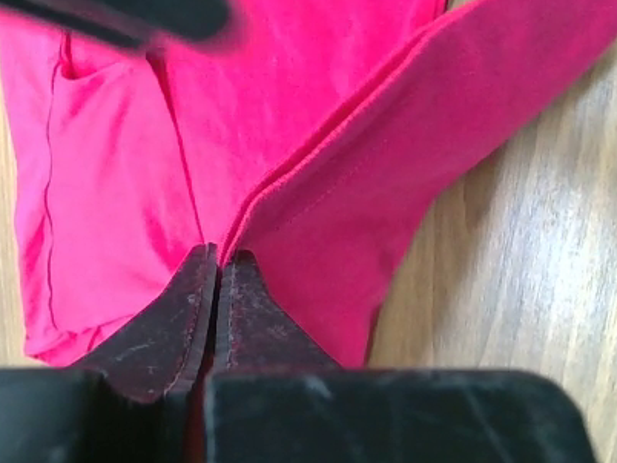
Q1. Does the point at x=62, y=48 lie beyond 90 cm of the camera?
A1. No.

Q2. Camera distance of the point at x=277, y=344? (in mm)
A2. 86

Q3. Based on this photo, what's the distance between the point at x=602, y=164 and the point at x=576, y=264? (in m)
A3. 0.040

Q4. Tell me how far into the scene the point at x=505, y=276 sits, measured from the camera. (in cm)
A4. 26.3

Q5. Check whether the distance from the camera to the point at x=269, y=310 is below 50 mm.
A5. No.

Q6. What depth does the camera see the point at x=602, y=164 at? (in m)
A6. 0.232

